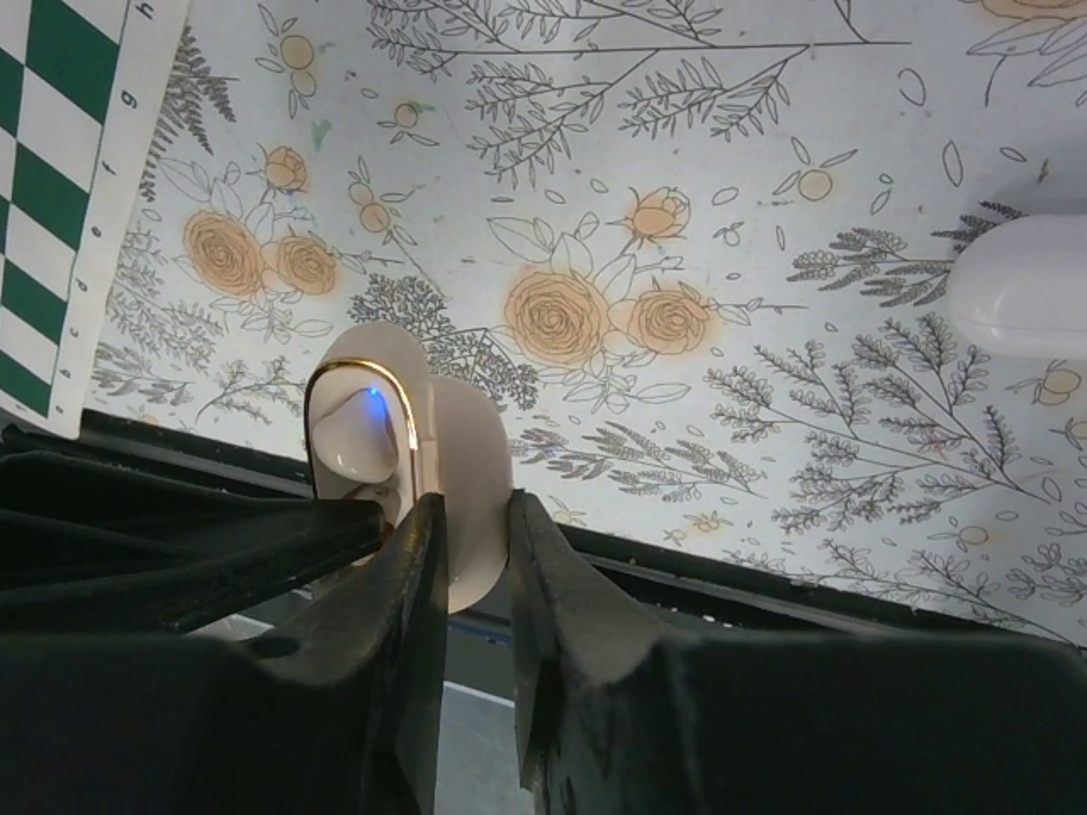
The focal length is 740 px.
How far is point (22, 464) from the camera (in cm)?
15.2
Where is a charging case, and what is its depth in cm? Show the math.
Pixel: (1072, 284)
Endpoints: (1070, 216), (1070, 357)
Span in pixels = 357 - 216 = 141 px
Actual span: about 3.7 cm
Depth = focal length * actual span / span in pixels = 740 * 3.7 / 141 = 19.4 cm
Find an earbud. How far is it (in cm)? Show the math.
Pixel: (352, 442)
Endpoints: (344, 403), (361, 483)
Span in pixels = sqrt((361 - 344)^2 + (483 - 403)^2) = 82 px
Actual span: about 1.6 cm
Depth = focal length * actual span / span in pixels = 740 * 1.6 / 82 = 14.4 cm
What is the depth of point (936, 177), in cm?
20.4
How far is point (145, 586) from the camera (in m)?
0.120
